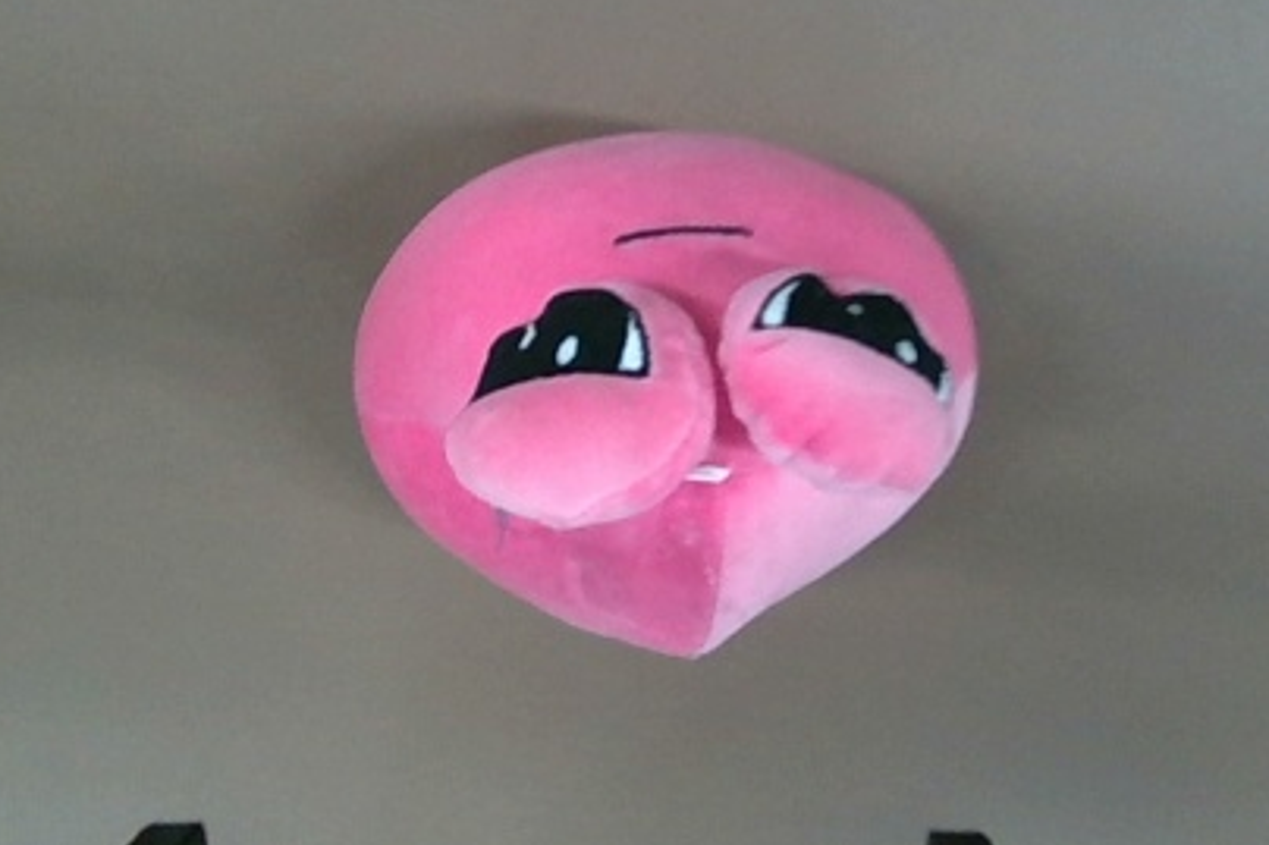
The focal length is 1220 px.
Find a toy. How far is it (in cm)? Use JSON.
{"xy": [664, 365], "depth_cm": 25.7}
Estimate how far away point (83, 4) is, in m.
0.38
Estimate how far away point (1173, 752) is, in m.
0.53
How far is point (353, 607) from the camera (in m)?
0.48
